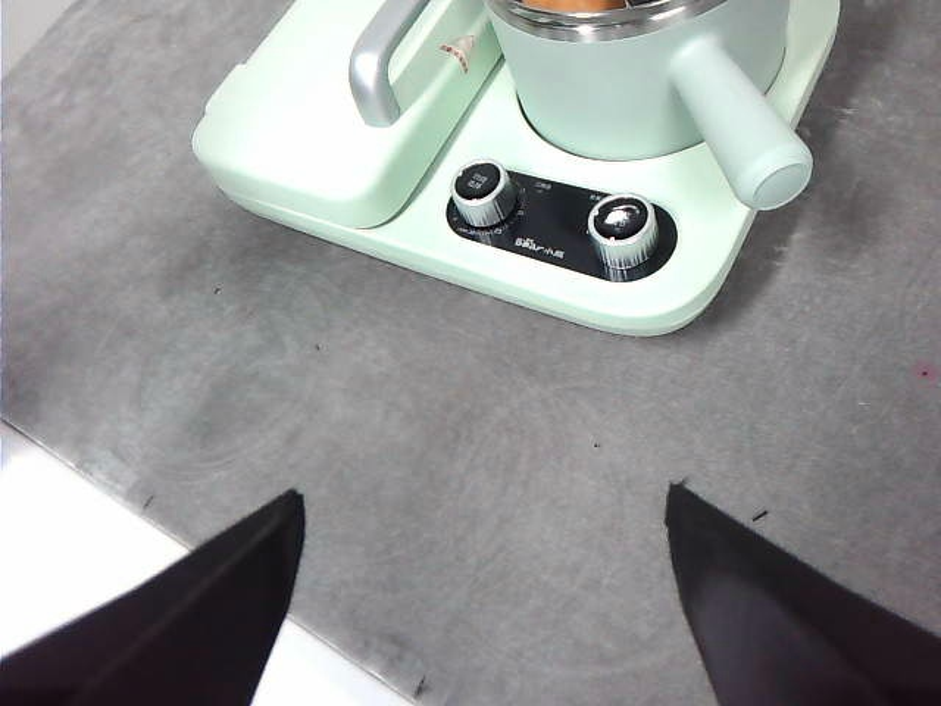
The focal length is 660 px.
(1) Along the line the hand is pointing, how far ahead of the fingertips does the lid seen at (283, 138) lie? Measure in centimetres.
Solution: 32 cm
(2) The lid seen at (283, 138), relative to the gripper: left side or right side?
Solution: left
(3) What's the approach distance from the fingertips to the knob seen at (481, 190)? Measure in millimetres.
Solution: 262 mm
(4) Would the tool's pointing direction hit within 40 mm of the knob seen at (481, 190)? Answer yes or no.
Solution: yes
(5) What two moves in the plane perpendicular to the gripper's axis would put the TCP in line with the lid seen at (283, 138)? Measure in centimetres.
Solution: left 12 cm, up 5 cm
